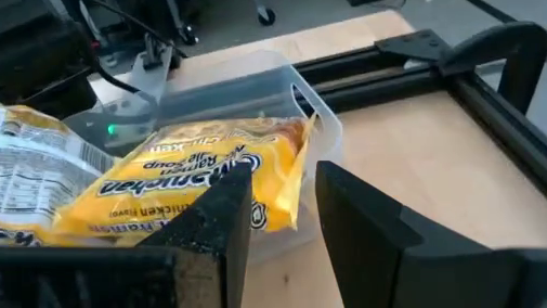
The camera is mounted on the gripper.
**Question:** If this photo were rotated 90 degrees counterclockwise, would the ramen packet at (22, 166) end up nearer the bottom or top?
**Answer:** bottom

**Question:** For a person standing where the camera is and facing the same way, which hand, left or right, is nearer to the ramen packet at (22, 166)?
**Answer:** left

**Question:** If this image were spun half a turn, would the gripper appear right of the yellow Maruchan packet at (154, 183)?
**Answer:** no

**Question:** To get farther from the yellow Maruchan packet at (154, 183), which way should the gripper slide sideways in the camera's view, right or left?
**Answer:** right

